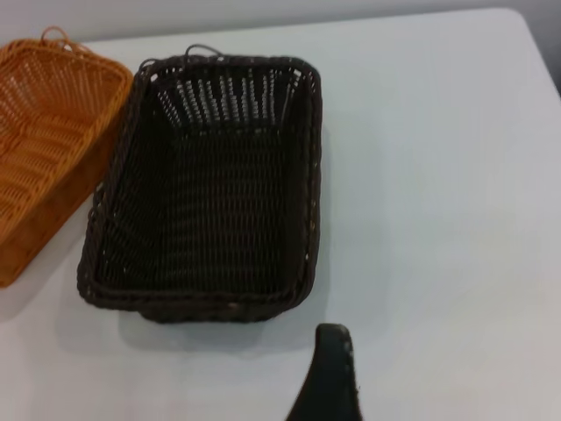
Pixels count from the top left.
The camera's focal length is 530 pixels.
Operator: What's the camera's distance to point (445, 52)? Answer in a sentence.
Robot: The camera is separated from point (445, 52) by 70.6 cm.
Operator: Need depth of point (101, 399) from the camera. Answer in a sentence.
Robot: In camera coordinates, point (101, 399) has a depth of 49.5 cm.
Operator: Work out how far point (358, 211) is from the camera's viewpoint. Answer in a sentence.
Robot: Looking through the camera, point (358, 211) is about 57.6 cm away.
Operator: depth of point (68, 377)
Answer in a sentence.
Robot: The scene depth at point (68, 377) is 51.0 cm.
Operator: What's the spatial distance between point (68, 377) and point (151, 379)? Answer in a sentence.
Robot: The distance separating point (68, 377) and point (151, 379) is roughly 8.1 cm.
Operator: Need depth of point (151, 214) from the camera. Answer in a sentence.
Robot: The camera is separated from point (151, 214) by 58.1 cm.
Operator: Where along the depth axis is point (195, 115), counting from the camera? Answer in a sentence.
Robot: The camera sees point (195, 115) at a depth of 66.6 cm.
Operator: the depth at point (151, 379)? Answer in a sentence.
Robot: Point (151, 379) lies at roughly 49.9 cm from the camera.
